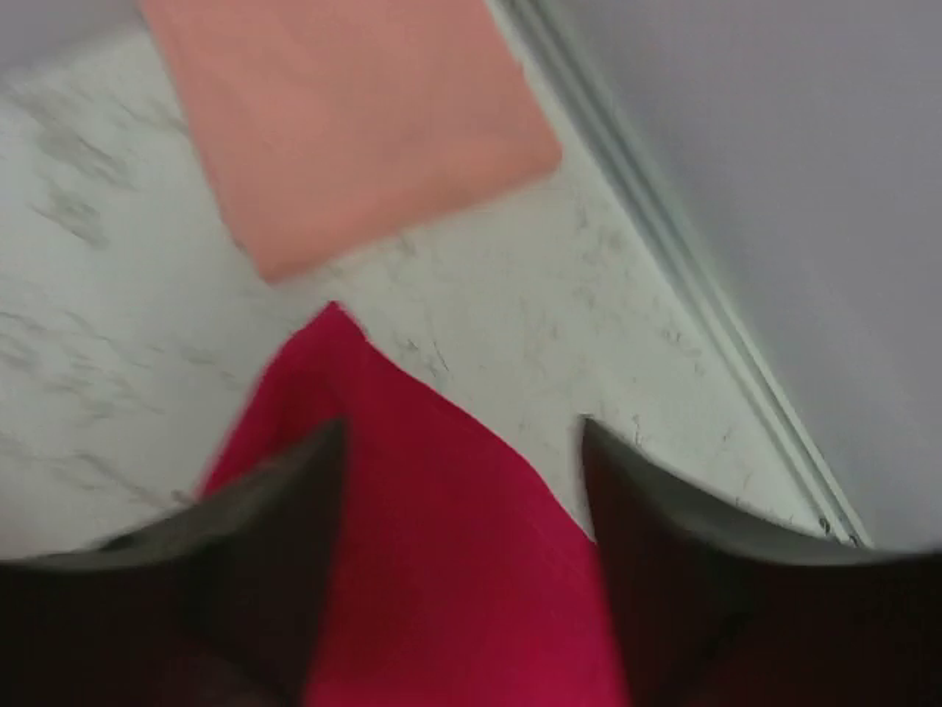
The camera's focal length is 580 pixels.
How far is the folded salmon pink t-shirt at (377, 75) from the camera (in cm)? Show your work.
Real size ≈ 24.3 cm
Edge pixels: (196, 146), (496, 29)
Size in the image = √((496 − 196)² + (146 − 29)²) = 322 px
Distance from the camera = focal length × real size ÷ size in the image = 580 × 24.3 ÷ 322 = 43.8 cm
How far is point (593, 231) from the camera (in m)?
0.471
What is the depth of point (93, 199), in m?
0.404
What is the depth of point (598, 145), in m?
0.486
